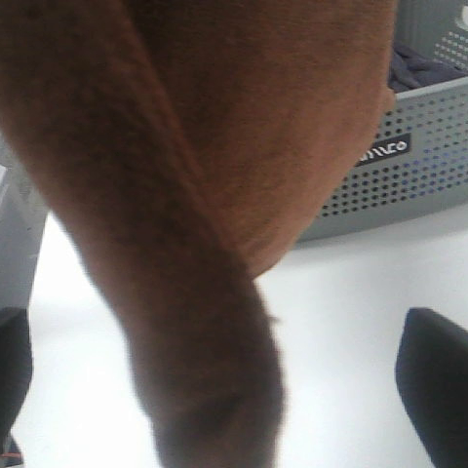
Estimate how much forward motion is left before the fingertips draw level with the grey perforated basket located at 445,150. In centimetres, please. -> Roughly 35.0 cm ahead of the tips.
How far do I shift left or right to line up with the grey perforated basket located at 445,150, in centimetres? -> 22.5 cm to the right.
